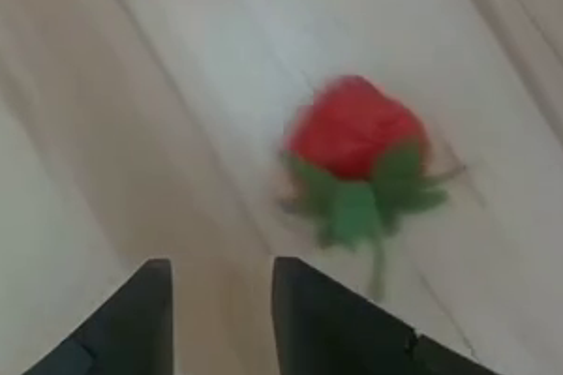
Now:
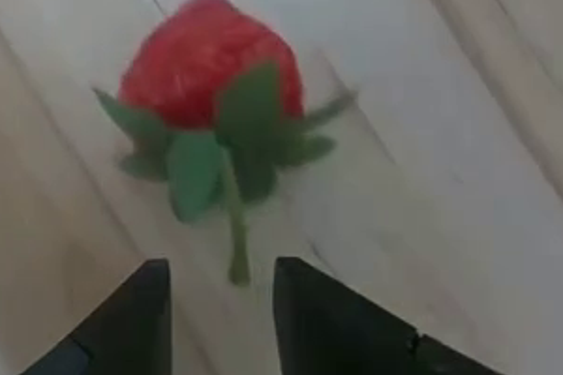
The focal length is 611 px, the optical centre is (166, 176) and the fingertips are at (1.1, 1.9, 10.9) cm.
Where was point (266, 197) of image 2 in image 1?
[390, 237]
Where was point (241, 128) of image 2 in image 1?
[379, 183]
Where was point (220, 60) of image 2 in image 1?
[376, 132]
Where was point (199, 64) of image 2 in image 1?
[352, 134]
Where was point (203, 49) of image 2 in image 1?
[355, 122]
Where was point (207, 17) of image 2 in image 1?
[360, 97]
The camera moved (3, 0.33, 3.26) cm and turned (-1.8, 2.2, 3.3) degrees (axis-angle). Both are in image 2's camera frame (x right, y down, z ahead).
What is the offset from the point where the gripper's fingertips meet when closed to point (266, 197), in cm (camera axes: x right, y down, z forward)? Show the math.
In image 1: (390, 237)
Lens distortion: small
Corrected for the turn = (390, 237) rotated by (1.8, -2.2, -3.3) degrees = (366, 205)
Parallax in x = 366 − 266 = 100 px
Pixels from centre = 366 − 166 = 200 px
Depth = (focal length × move right − pixels from centre × move ahead) / parallax = (611 × 3 − 200 × 3.26) / 100 = (1833 − 652) / 100 = 1181 / 100 = 11.8 cm
Right of the camera = (x − centre x) × depth / focal length = (266 − 166) × 11.8 / 611 = 1.9 cm
Down from the camera = (y − centre y) × depth / focal length = (197 − 176) × 11.8 / 611 = 0.4 cm
From the fingertips = (right, down, depth) − fingertips = (1.9, 0.4, 11.8) − (1.1, 1.9, 10.9) = (0.8, -1.5, 0.9) cm
Would closing now pinch that exact spot? maybe
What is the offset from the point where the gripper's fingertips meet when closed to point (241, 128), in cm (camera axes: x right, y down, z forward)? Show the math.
In image 1: (379, 183)
Lens distortion: small
Corrected for the turn = (379, 183) rotated by (1.8, -2.2, -3.3) degrees = (353, 152)
Parallax in x = 353 − 241 = 112 px
Pixels from centre = 353 − 166 = 187 px
Depth = (focal length × move right − pixels from centre × move ahead) / parallax = (611 × 3 − 187 × 3.26) / 112 = (1833 − 609.62) / 112 = 1223.38 / 112 = 10.9 cm
Right of the camera = (x − centre x) × depth / focal length = (241 − 166) × 10.9 / 611 = 1.3 cm
Down from the camera = (y − centre y) × depth / focal length = (128 − 176) × 10.9 / 611 = -0.9 cm
From the fingertips = (right, down, depth) − fingertips = (1.3, -0.9, 10.9) − (1.1, 1.9, 10.9) = (0.2, -2.8, 0.0) cm
Would closing now pinch that exact spot? no
